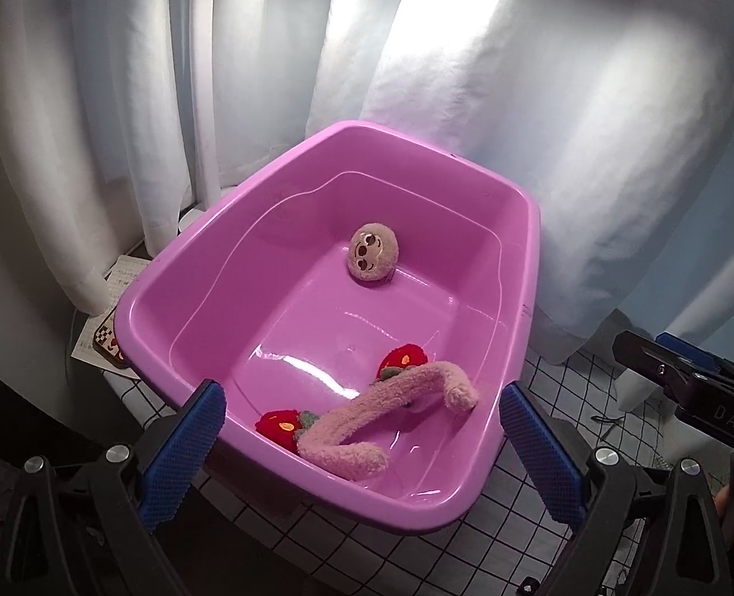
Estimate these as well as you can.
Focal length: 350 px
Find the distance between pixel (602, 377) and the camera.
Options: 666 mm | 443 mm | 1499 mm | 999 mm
443 mm
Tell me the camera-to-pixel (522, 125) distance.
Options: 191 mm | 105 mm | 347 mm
347 mm
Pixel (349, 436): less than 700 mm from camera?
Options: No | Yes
Yes
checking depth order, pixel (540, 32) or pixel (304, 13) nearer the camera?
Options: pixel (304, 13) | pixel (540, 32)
pixel (540, 32)
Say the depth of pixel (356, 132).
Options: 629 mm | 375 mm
375 mm
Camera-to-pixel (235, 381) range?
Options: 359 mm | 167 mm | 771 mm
359 mm
